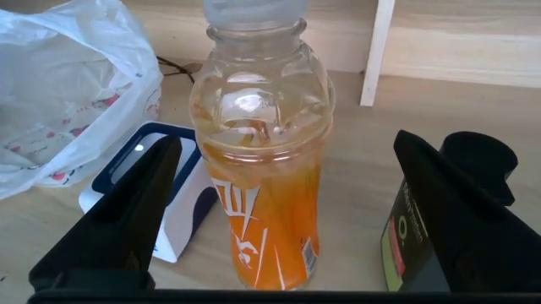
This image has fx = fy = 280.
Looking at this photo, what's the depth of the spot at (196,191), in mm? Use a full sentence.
The camera sees the spot at (196,191) at a depth of 249 millimeters.

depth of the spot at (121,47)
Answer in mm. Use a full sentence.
In this image, the depth of the spot at (121,47) is roughly 343 millimeters.

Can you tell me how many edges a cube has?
Twelve edges

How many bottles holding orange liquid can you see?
There is one bottle holding orange liquid.

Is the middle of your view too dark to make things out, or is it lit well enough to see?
Lit well enough to see

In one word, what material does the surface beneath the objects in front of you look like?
Wood

